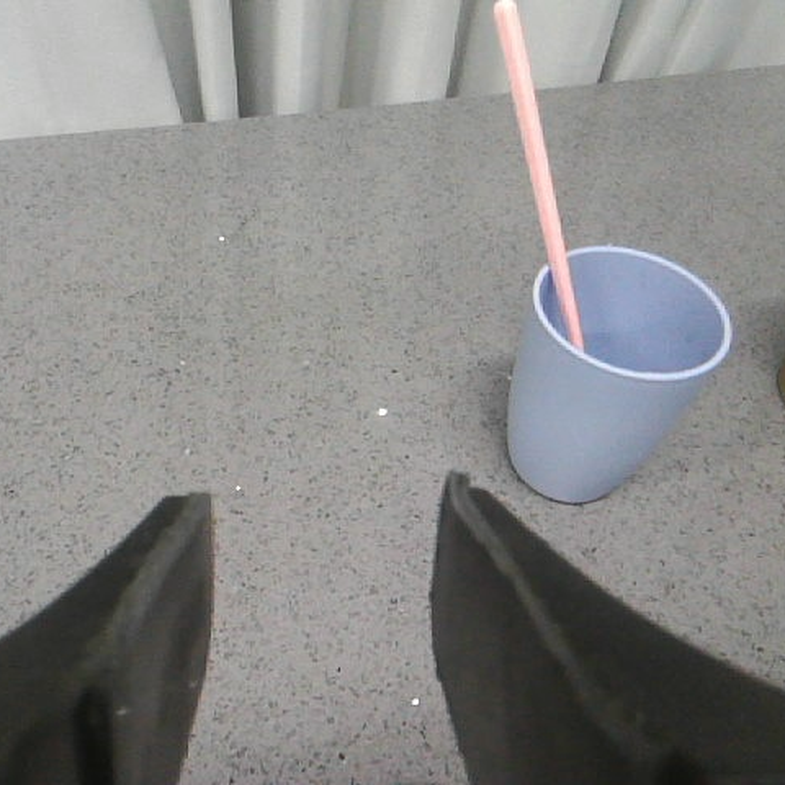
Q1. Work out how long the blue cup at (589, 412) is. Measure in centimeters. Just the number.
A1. 11.6

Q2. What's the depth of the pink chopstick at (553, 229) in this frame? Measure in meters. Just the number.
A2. 0.326

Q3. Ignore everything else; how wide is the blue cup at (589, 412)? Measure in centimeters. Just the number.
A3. 7.2

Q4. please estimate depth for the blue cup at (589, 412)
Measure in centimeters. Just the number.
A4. 32.0

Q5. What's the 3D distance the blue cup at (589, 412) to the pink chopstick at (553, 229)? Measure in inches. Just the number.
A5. 3.0

